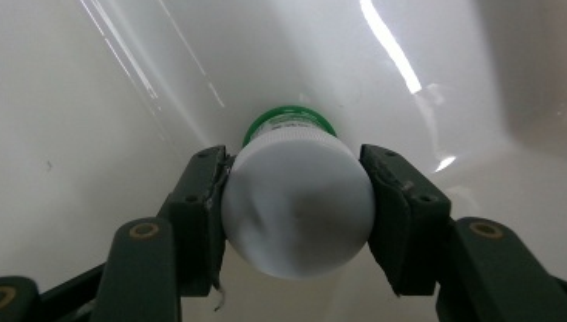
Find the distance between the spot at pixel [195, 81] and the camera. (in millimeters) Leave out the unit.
132

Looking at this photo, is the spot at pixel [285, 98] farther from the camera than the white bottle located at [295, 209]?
Yes.

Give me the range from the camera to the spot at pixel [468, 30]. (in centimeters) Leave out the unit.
12.5

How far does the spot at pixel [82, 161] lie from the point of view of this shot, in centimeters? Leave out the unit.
10.1

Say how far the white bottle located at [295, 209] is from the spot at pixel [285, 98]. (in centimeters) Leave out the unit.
6.3

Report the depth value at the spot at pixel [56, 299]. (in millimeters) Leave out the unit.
59

